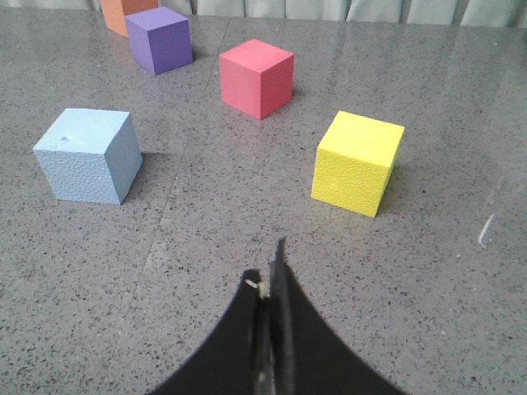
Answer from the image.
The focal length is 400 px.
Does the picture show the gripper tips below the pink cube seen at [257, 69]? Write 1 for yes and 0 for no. 1
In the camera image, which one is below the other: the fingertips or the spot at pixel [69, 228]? the fingertips
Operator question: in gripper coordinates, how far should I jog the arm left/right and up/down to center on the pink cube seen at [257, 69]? left 0.4 in; up 1.5 in
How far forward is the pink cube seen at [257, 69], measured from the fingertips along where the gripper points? 13.8 in
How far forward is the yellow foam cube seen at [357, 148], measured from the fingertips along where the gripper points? 8.9 in
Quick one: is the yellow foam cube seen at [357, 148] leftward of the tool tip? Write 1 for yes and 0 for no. 0
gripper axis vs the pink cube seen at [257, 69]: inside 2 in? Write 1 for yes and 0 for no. 1
